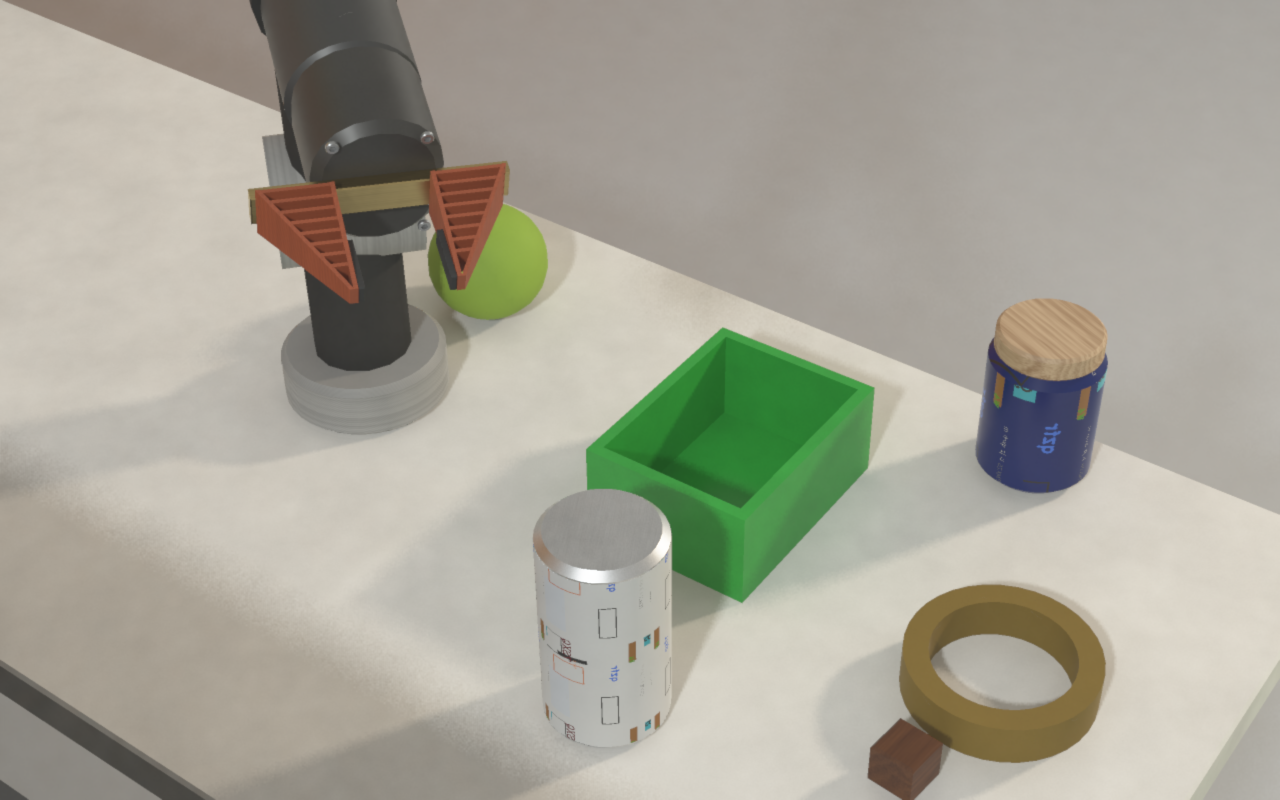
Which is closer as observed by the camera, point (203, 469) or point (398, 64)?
point (398, 64)

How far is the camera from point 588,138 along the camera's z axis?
3.131m

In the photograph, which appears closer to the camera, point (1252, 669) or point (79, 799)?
point (1252, 669)

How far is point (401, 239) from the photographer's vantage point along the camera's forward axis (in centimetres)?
109.4

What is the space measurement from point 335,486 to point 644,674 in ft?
0.899

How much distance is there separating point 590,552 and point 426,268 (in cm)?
44.9

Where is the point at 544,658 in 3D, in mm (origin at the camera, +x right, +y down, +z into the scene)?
(-47, 127, 945)

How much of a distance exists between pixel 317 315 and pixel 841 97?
7.232 ft

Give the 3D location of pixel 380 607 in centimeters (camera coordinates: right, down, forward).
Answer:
(-14.1, 11.3, 104.4)

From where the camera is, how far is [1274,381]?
2609mm

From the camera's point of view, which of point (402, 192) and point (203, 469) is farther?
point (203, 469)

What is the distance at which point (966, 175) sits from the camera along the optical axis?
9.941ft

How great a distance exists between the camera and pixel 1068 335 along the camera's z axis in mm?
1066

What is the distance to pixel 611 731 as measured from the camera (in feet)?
3.118

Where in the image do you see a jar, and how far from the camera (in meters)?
[1042,395], 1.060 meters

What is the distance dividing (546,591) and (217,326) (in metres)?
0.434

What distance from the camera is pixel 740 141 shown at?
10.232ft

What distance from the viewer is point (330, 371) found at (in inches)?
45.36
